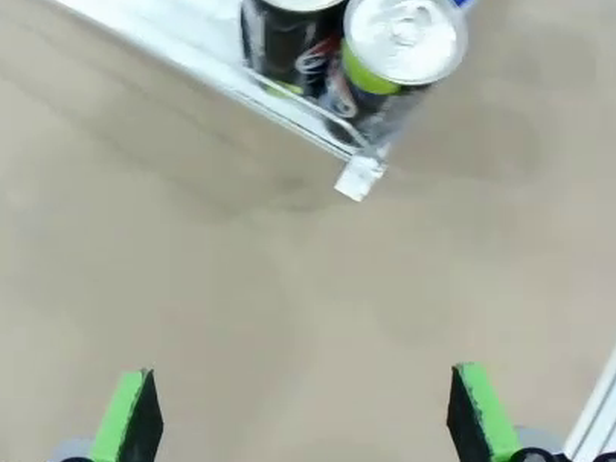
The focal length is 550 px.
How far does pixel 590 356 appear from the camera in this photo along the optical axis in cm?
34.9

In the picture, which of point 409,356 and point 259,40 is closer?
point 259,40

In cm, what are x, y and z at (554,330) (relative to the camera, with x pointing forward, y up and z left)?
(34.9, -6.9, -16.9)

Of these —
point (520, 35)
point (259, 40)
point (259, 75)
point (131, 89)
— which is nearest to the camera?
point (259, 40)

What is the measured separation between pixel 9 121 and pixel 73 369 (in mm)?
171

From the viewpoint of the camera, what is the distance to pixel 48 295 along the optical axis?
12.70 inches

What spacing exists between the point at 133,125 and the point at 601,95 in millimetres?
337

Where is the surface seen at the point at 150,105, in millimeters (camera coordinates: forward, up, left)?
(337, 80, 102)

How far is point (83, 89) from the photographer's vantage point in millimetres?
334

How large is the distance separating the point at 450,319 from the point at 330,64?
0.581 ft

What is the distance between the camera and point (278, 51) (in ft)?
0.871

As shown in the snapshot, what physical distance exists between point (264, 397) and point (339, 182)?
0.142 metres

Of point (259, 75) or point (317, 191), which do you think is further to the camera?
point (317, 191)

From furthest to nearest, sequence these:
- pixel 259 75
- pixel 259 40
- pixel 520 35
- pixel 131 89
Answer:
pixel 520 35, pixel 131 89, pixel 259 75, pixel 259 40

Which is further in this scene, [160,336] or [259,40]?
[160,336]

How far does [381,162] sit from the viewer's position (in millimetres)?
334

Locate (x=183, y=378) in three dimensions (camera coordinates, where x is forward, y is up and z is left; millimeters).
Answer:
(326, -92, 77)

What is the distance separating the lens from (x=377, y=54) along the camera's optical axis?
22.0 centimetres

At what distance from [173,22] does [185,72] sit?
3.7cm

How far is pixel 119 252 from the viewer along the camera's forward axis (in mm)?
329

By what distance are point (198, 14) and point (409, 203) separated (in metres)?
0.186

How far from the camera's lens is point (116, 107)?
1.100 ft

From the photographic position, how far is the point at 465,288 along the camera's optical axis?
346mm
